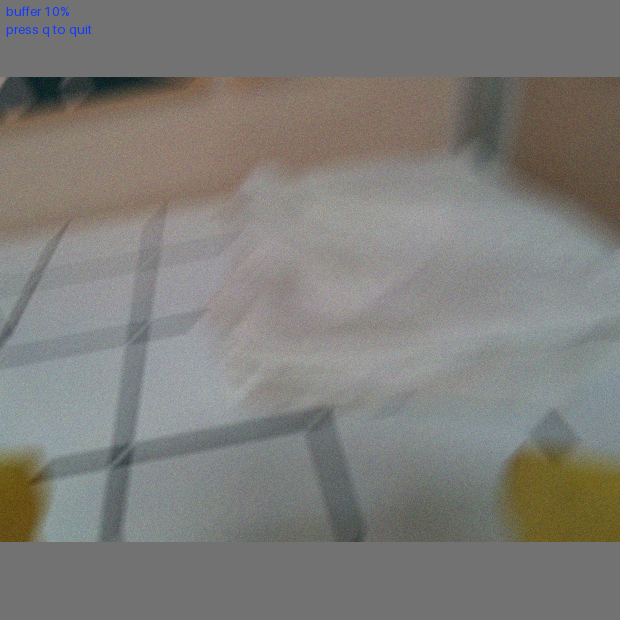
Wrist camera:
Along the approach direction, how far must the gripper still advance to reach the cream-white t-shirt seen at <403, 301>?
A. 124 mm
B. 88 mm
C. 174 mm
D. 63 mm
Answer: C
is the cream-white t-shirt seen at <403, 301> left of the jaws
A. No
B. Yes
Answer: A
